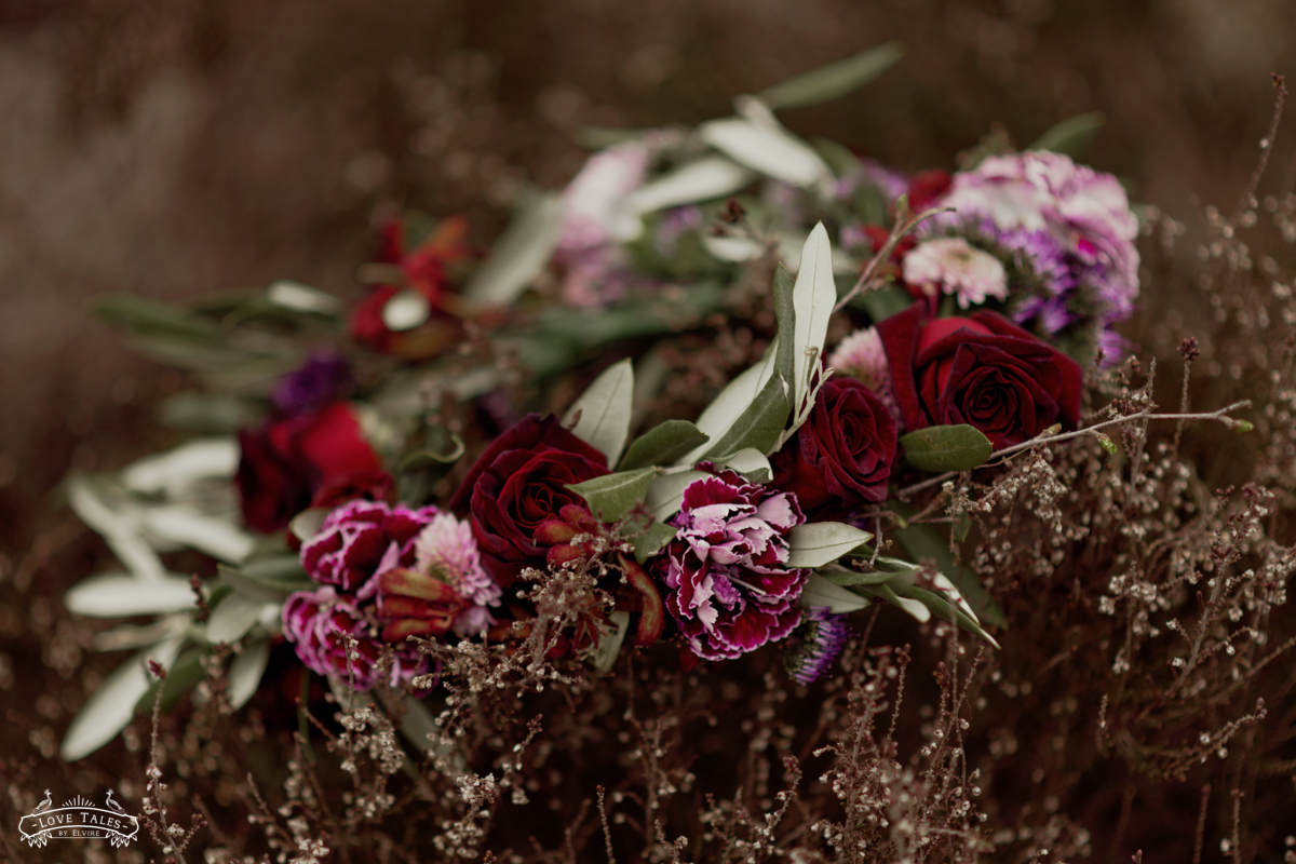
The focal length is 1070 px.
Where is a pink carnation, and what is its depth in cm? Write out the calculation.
Position in the image: (1061, 212)
Opposite edges: (977, 167), (1138, 258)
Apparent span = sqrt((1138 - 977)**2 + (258 - 167)**2) = 185 px
True span ~ 5.7 cm
Depth = focal length * true span / apparent span = 1070 * 5.7 / 185 = 33.0 cm
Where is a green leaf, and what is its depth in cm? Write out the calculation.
Position in the image: (810, 318)
Opposite edges: (784, 440), (821, 221)
Apparent span = sqrt((821 - 784)**2 + (440 - 221)**2) = 222 px
True span ~ 5.9 cm
Depth = focal length * true span / apparent span = 1070 * 5.9 / 222 = 28.4 cm
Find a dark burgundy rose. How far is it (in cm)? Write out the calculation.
Position in the image: (979, 376)
Opposite edges: (882, 348), (1077, 404)
Apparent span = sqrt((1077 - 882)**2 + (404 - 348)**2) = 203 px
True span ~ 5.4 cm
Depth = focal length * true span / apparent span = 1070 * 5.4 / 203 = 28.5 cm
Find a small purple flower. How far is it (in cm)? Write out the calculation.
Position in the image: (732, 566)
Opposite edges: (730, 658), (733, 473)
Apparent span = sqrt((733 - 730)**2 + (658 - 473)**2) = 185 px
True span ~ 4.8 cm
Depth = focal length * true span / apparent span = 1070 * 4.8 / 185 = 27.8 cm
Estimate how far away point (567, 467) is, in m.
0.288
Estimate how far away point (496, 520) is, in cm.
28.4
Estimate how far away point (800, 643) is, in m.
0.290
